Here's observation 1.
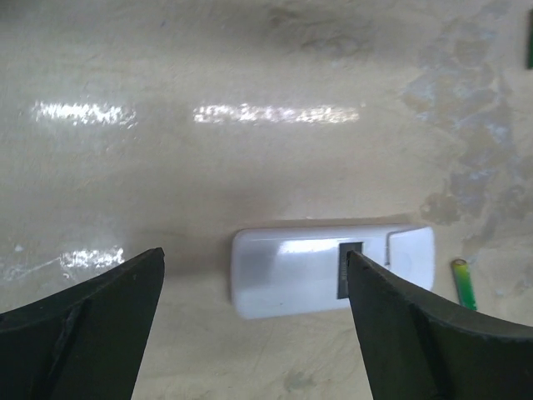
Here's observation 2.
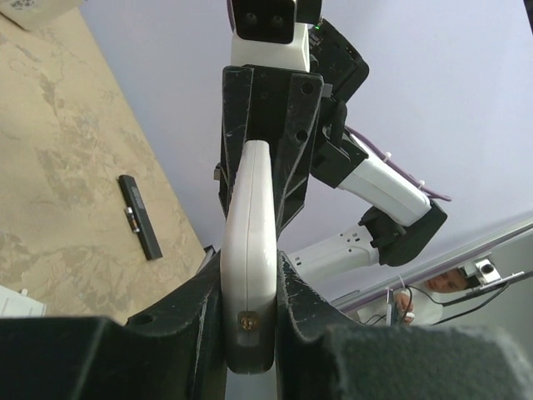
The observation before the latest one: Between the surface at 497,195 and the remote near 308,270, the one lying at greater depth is the surface at 497,195.
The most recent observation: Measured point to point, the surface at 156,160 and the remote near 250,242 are 0.735 m apart.
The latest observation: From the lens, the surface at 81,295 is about 0.356 m away.
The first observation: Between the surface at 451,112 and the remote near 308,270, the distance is 0.155 m.
